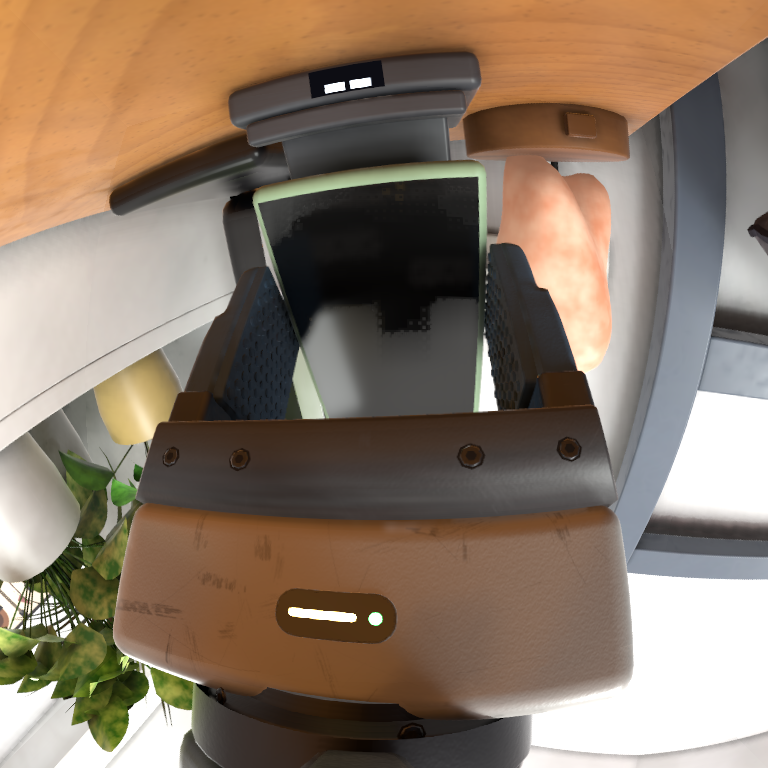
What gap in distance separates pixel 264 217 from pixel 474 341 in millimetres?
83

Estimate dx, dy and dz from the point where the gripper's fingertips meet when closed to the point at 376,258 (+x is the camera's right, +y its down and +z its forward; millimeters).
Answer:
(-2, -8, -15)

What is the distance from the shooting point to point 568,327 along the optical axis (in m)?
0.202

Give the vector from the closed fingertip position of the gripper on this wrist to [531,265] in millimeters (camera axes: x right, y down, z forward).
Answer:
(85, -38, 73)

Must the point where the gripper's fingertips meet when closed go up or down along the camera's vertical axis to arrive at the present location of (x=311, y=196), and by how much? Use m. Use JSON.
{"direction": "up", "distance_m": 0.023}

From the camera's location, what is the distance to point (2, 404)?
0.650ft

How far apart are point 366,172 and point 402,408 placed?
0.097 meters

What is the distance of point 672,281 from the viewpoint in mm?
223

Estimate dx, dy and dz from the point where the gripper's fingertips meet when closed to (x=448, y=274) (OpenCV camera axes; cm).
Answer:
(2.0, -0.4, -1.3)

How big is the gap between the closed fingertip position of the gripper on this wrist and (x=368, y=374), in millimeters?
34

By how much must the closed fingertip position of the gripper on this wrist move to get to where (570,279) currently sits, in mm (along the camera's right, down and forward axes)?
(105, -28, 63)

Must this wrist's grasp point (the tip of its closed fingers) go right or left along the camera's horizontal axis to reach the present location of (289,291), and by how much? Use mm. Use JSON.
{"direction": "left", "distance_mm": 32}

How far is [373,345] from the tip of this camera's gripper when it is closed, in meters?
0.020

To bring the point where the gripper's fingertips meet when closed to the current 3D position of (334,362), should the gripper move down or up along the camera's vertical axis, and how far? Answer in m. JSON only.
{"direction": "down", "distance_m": 0.022}

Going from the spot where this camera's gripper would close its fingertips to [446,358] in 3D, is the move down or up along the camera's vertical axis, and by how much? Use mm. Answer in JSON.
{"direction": "down", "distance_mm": 21}

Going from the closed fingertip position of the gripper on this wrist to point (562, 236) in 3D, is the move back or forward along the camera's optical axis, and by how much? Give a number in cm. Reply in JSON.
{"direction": "forward", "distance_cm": 5.3}

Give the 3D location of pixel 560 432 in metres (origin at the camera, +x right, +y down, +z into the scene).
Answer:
(0.032, 0.009, 0.063)

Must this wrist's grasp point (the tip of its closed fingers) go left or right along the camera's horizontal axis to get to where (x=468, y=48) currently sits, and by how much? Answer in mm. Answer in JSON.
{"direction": "right", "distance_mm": 25}

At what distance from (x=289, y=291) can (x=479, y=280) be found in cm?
6.3

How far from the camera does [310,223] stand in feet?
0.344
